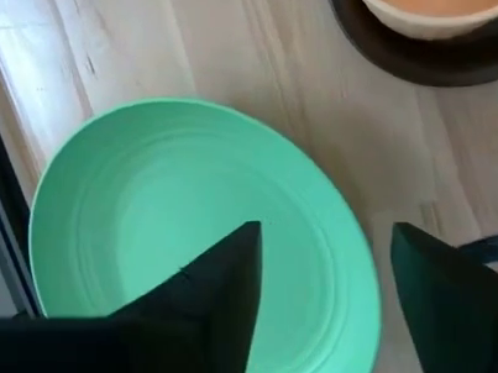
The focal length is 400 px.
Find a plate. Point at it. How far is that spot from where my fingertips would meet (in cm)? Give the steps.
Where the fingertips would meet: at (334, 243), depth ≈ 11.0 cm
Plate: at (174, 169), depth ≈ 27.8 cm
Forward = object depth − fingertip depth = 27.8 − 11.0 = 16.8 cm
Right of the fingertips ≈ -9.5 cm
Down from the fingertips ≈ -2.2 cm
Distance = √(forward² + right² + down²) = √(16.8² + (-9.5)² + (-2.2)²) = 19.4 cm
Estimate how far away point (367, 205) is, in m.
0.252
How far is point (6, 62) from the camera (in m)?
0.305
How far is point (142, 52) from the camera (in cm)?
27.1
